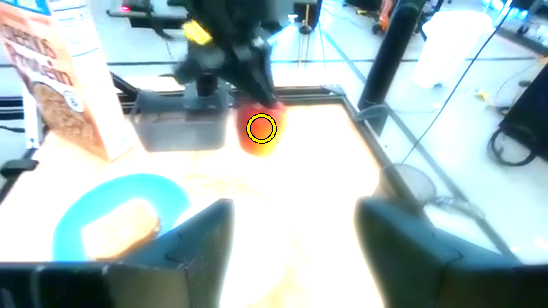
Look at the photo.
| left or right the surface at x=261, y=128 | left |
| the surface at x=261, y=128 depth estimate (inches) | 14.2 |
